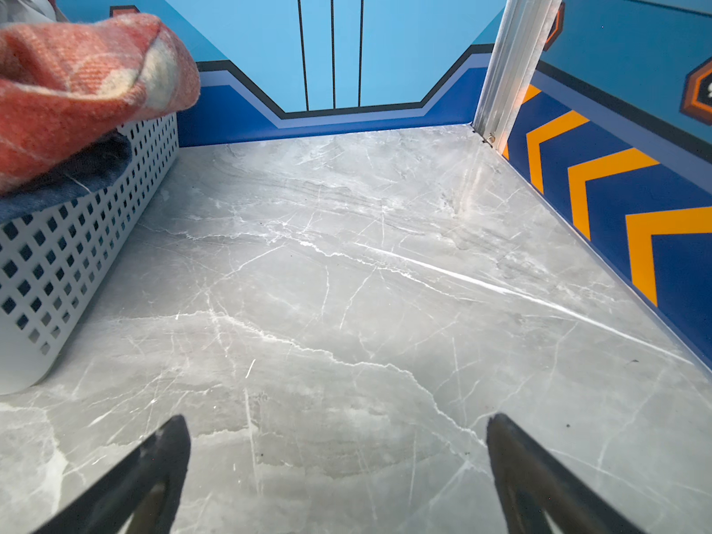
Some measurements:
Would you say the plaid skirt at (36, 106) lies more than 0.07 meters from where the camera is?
Yes.
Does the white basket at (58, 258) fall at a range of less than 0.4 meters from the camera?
Yes.
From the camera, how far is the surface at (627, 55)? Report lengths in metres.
0.283 meters.
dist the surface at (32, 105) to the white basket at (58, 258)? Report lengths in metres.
0.113 meters.
